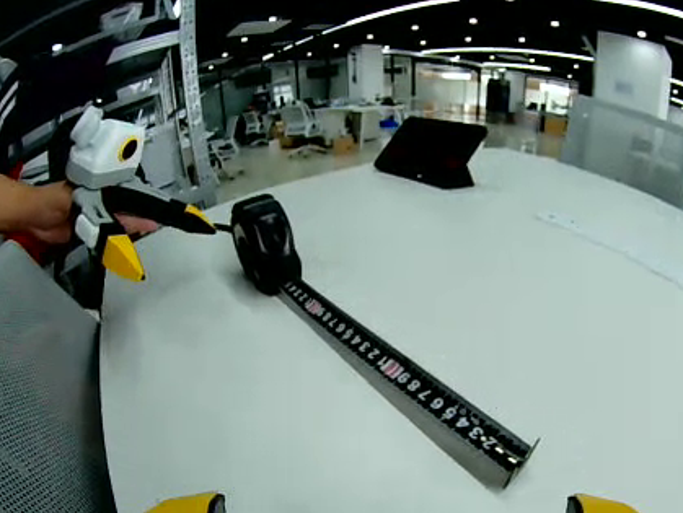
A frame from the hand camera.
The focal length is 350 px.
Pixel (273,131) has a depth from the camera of 491.2 centimetres.
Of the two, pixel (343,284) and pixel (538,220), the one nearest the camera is pixel (343,284).
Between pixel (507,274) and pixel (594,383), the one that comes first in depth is pixel (594,383).
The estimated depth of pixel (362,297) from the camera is 28.9 centimetres.
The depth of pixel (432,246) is 35.7 centimetres.
